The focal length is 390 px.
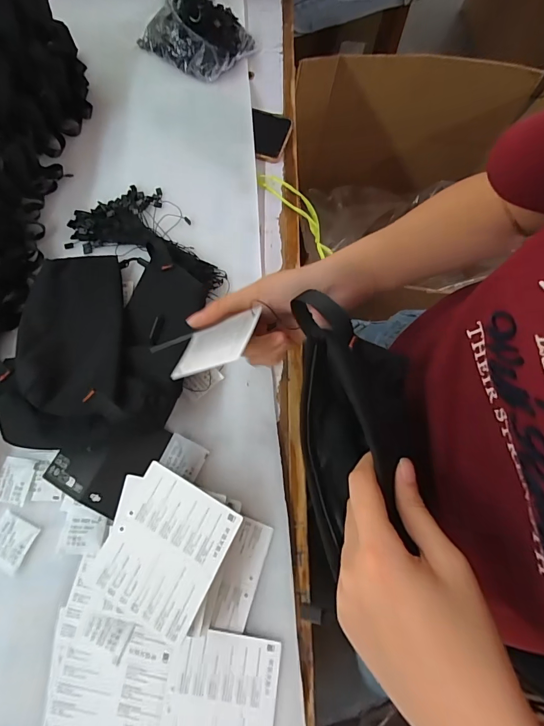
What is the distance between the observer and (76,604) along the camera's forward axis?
1.225ft

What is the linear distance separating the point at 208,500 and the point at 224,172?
15.44 inches

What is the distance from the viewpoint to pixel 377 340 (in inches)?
17.34

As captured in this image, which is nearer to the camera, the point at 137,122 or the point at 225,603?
the point at 225,603

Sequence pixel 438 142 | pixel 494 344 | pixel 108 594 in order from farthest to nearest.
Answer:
pixel 438 142 > pixel 108 594 > pixel 494 344

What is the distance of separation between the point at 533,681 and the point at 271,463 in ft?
0.940

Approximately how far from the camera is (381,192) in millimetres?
1138

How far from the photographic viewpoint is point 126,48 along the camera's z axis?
50.1cm

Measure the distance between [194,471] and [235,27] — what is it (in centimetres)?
61.1

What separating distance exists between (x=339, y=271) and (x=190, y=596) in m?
0.285

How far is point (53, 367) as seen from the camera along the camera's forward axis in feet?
1.141

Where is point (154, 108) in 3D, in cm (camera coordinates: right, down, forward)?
(-16.7, -36.4, 47.3)

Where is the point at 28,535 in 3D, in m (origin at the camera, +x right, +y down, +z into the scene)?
(-0.229, 0.151, 0.381)

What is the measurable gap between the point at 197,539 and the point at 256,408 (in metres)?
0.129

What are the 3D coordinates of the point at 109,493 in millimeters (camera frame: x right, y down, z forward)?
(-156, 114, 384)

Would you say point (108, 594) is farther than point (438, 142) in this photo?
No

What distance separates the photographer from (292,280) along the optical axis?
1.032ft

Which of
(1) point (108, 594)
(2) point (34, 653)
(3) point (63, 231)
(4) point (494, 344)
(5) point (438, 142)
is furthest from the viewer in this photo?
(5) point (438, 142)

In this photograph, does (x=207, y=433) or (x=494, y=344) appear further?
(x=207, y=433)

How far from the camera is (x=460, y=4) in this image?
1.674 m

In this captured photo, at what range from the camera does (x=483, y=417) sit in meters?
0.301

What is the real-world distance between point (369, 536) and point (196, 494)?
0.556 ft

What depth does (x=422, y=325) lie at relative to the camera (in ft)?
1.246
